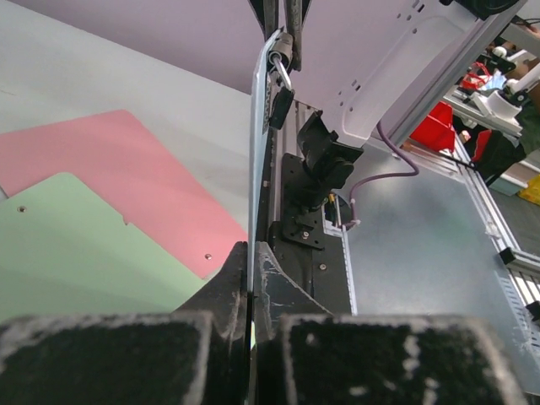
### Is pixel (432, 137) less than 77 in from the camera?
Yes

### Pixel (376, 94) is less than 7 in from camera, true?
No

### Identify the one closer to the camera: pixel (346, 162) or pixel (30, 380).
Pixel (30, 380)

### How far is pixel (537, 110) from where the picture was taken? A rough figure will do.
56 in

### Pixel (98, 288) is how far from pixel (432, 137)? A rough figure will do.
33 in

